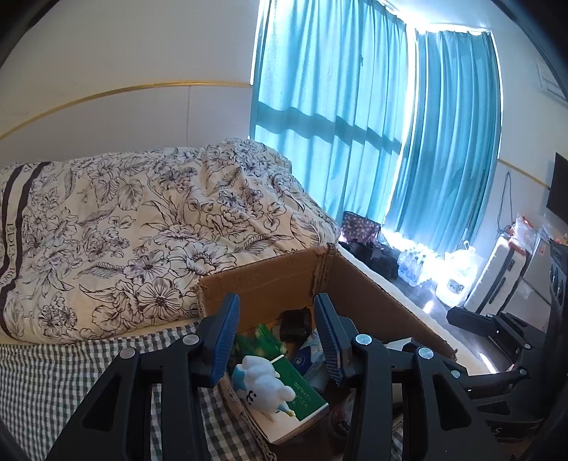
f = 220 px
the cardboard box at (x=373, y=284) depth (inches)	11
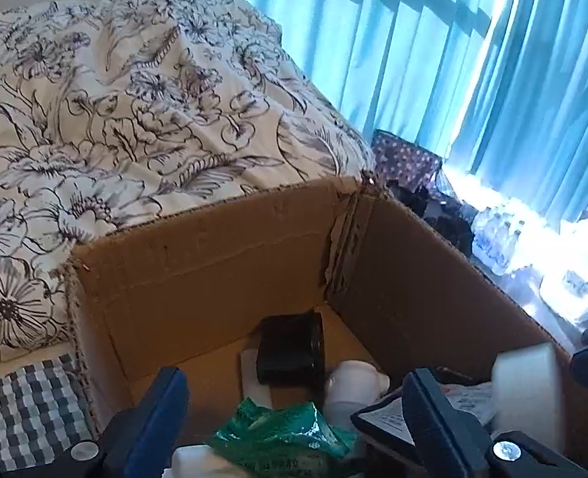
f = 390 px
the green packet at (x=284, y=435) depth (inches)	6
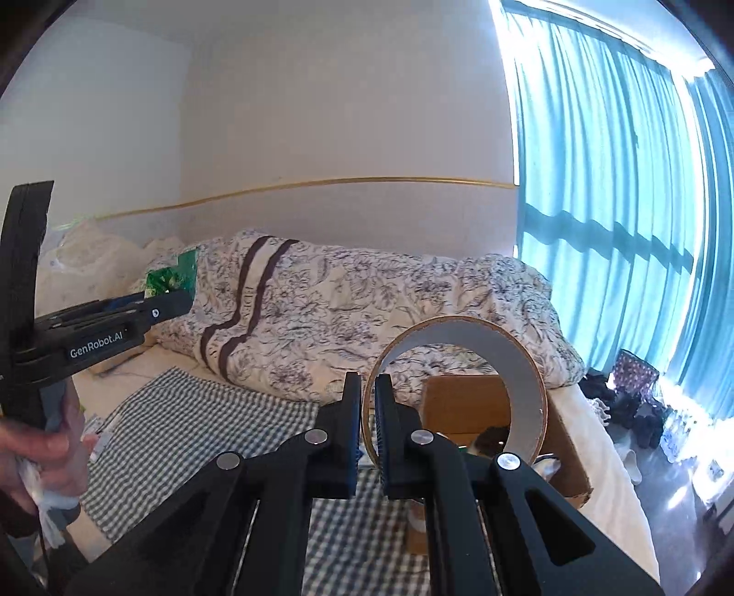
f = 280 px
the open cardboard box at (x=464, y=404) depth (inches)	19
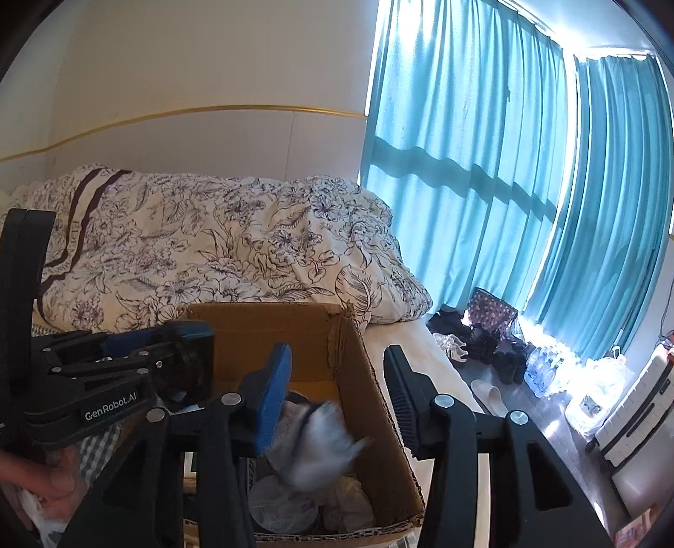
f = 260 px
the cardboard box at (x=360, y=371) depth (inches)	11
